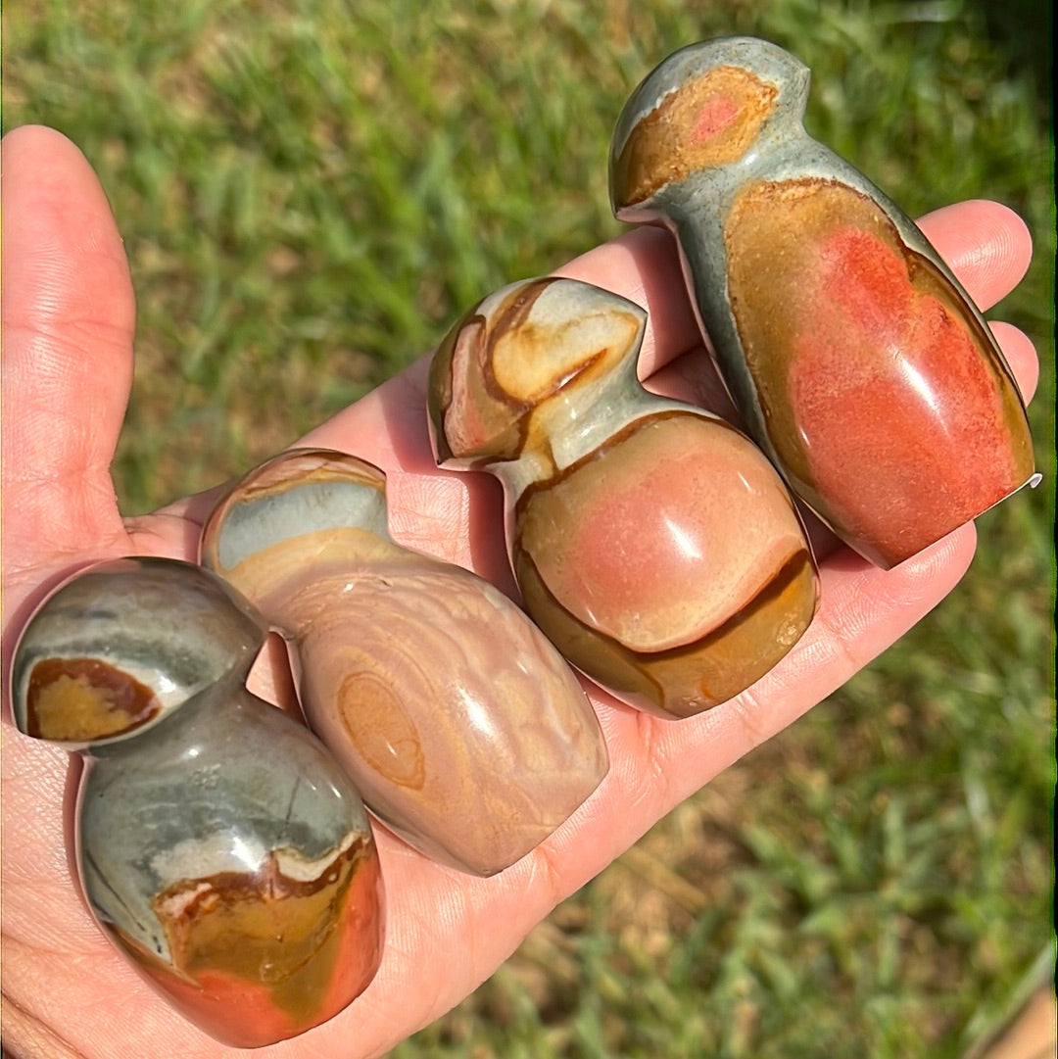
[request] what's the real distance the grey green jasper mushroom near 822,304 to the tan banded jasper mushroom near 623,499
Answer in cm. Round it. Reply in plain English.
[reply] Straight-line distance, the grey green jasper mushroom near 822,304 to the tan banded jasper mushroom near 623,499: 4 centimetres.
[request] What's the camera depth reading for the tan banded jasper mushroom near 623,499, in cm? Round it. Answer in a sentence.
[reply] Along the camera's viewing axis, the tan banded jasper mushroom near 623,499 is 29 centimetres out.
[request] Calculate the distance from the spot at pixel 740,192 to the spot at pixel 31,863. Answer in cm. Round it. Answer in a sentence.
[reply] The distance from the spot at pixel 740,192 to the spot at pixel 31,863 is 15 centimetres.
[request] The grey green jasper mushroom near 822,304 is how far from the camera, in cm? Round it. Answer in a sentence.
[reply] Seen from the camera, the grey green jasper mushroom near 822,304 lies at a depth of 29 centimetres.
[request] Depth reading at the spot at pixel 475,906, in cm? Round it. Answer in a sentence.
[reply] The depth of the spot at pixel 475,906 is 32 centimetres.
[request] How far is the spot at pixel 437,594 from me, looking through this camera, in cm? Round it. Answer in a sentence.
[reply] The spot at pixel 437,594 has a depth from the camera of 29 centimetres.
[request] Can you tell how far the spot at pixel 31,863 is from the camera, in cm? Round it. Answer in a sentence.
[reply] The depth of the spot at pixel 31,863 is 30 centimetres.
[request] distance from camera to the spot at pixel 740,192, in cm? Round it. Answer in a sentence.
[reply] The distance from the camera to the spot at pixel 740,192 is 30 centimetres.
